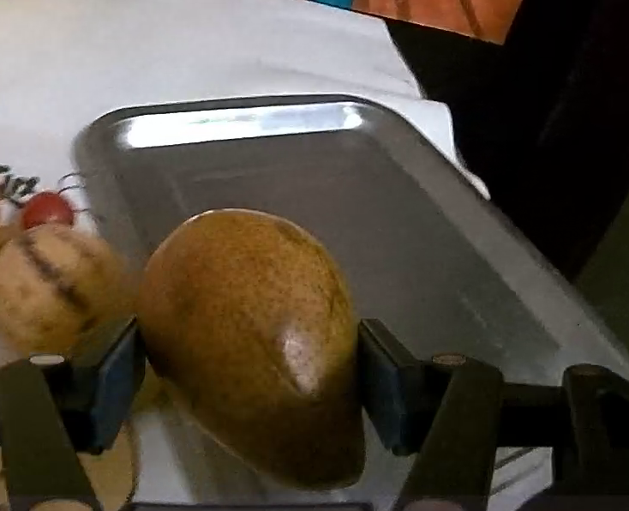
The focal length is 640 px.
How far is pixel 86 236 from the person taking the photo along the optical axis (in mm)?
207

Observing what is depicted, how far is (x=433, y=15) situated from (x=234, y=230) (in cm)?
93.1

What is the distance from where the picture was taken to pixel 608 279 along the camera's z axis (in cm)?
91.5

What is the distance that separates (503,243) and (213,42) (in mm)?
282

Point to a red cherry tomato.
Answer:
[47,212]

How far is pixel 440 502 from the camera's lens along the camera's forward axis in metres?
0.067

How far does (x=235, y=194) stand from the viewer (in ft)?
1.070

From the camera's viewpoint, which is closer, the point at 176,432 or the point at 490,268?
the point at 176,432

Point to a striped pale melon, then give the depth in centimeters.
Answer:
[54,300], 18.8 centimeters

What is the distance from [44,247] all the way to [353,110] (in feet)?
0.849

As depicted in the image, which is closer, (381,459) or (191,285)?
(191,285)

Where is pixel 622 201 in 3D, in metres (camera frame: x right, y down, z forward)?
(0.477, -0.070, 0.897)

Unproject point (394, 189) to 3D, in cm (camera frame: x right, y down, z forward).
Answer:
(4.7, -3.8, 36.8)

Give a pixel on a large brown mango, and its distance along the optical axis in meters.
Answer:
(255, 339), 0.126 meters

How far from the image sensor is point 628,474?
6.8 cm

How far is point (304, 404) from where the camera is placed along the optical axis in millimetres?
125

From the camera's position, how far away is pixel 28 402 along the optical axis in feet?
0.280

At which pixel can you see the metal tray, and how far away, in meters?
(328, 183), 0.356 meters

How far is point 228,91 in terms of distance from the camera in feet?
1.376

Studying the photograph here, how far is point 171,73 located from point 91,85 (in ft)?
0.208

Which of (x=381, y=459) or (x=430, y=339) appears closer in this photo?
(x=381, y=459)
